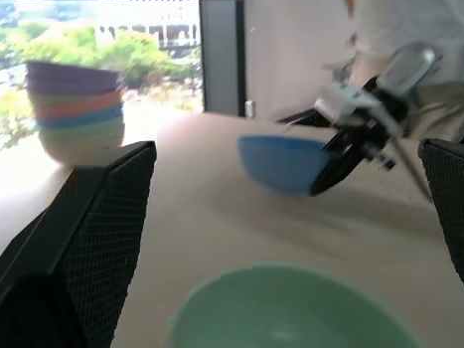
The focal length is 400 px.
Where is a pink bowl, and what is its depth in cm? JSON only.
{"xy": [98, 102], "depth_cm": 55.6}
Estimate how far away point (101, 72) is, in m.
0.562
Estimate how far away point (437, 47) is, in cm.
38.0
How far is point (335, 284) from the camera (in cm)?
26.8
